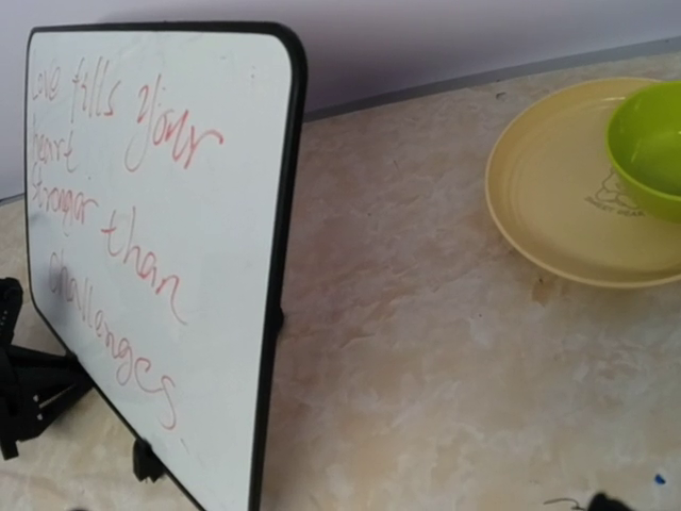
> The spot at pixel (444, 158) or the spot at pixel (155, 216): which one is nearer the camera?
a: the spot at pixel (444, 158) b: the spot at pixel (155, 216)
b
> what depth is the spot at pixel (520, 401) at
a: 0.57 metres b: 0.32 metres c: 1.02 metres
b
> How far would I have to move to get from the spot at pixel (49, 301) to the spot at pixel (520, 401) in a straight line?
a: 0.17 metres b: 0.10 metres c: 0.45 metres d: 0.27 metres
c
